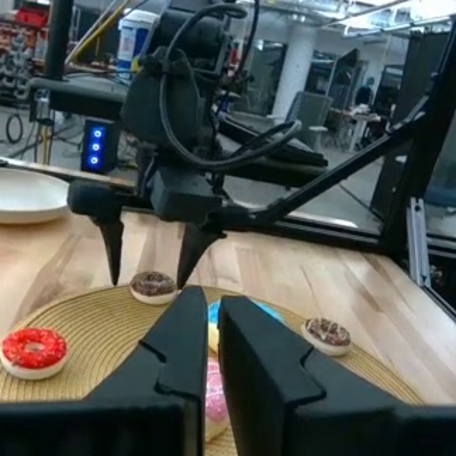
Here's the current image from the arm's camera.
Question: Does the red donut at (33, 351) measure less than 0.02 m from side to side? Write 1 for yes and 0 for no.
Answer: 0

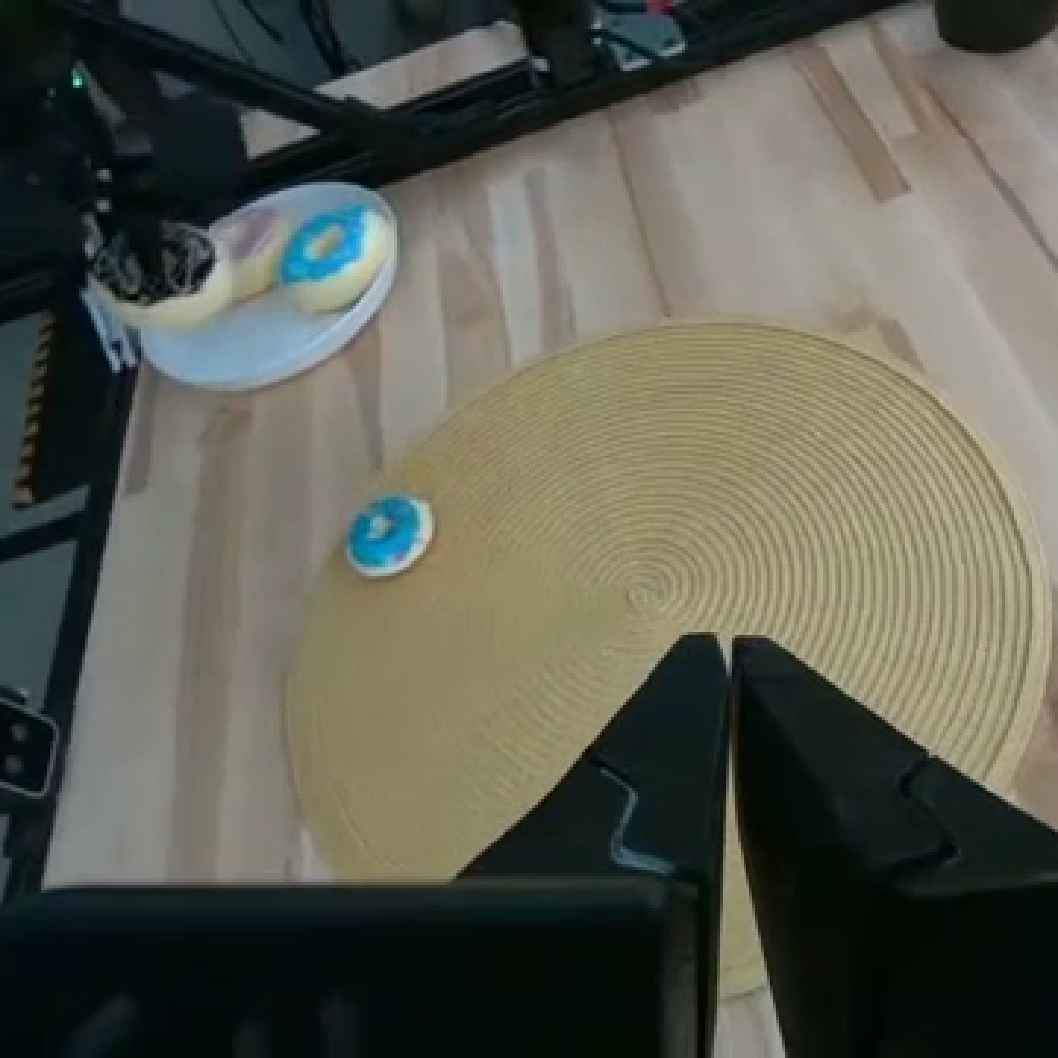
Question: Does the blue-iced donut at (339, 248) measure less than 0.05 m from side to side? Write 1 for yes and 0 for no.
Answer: 0

